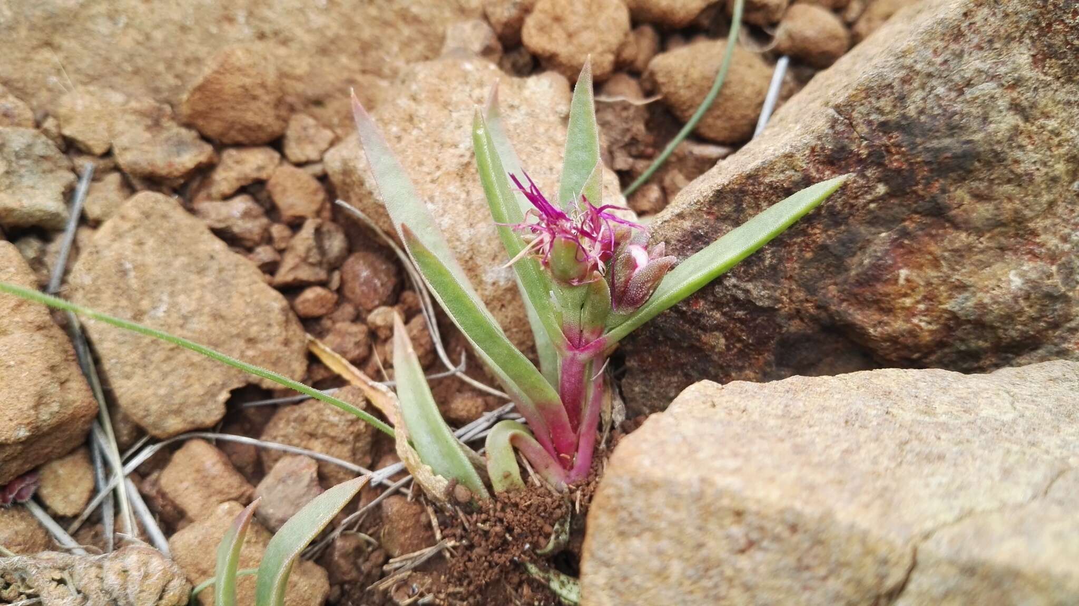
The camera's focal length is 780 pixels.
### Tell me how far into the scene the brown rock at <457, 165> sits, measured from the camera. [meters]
0.185m.

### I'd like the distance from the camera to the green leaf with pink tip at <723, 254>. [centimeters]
13.9cm.

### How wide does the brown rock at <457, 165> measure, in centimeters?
6.8cm.

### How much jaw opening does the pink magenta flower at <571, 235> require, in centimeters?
1.6cm.

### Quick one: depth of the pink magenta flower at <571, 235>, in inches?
5.1in.

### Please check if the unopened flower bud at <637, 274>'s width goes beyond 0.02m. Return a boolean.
False

